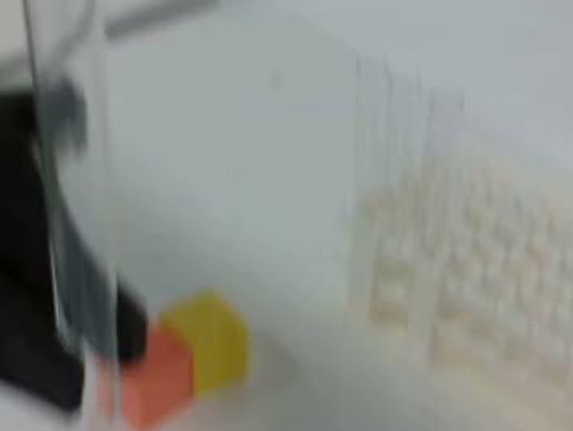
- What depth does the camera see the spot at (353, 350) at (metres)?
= 0.577
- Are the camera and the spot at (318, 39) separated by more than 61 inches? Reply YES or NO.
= NO.
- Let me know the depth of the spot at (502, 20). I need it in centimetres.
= 73.8
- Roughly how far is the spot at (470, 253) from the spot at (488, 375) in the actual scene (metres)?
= 0.067
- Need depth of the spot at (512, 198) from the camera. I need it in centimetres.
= 62.0
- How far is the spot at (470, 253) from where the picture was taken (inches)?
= 21.7
